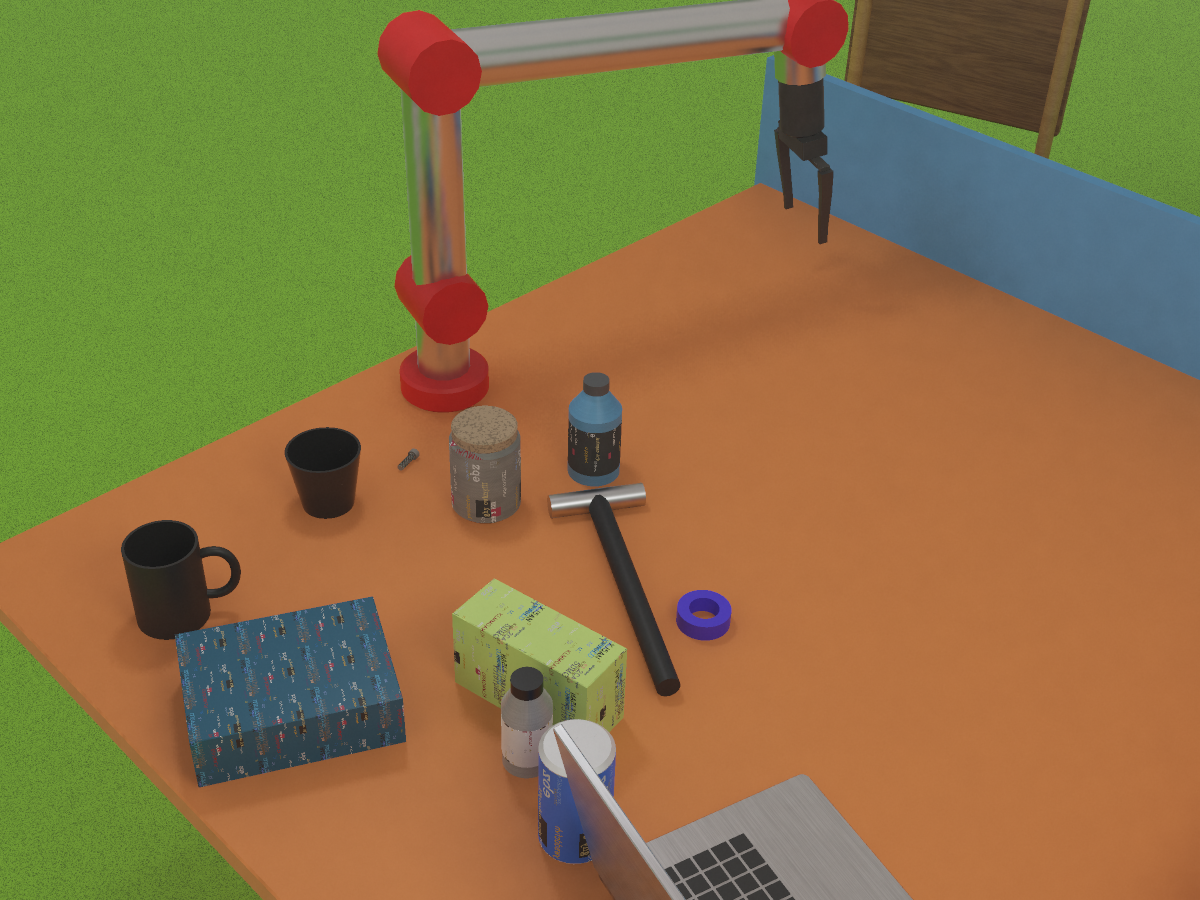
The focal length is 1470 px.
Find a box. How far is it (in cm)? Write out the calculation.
Pixel: (542, 644)
Edge pixels: (452, 619), (623, 709)
Size in pixels = √((623 − 452)² + (709 − 619)²) = 193 px
True size ≈ 18.5 cm
Depth = focal length × true size ÷ size in pixels = 1470 × 18.5 ÷ 193 = 140.9 cm
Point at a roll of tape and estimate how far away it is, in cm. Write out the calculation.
Pixel: (699, 624)
Edge pixels: (677, 612), (730, 617)
Size in pixels = √((730 − 677)² + (617 − 612)²) = 53 px
True size ≈ 5.5 cm
Depth = focal length × true size ÷ size in pixels = 1470 × 5.5 ÷ 53 = 152.5 cm
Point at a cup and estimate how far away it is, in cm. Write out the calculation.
Pixel: (324, 455)
Edge pixels: (315, 428), (343, 513)
Size in pixels = √((343 − 315)² + (513 − 428)²) = 89 px
True size ≈ 10.3 cm
Depth = focal length × true size ÷ size in pixels = 1470 × 10.3 ÷ 89 = 170.1 cm
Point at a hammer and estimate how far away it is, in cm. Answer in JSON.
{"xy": [623, 569], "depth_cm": 157.8}
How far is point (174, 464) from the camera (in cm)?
174.1
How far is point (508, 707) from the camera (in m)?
1.338
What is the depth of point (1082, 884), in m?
1.301
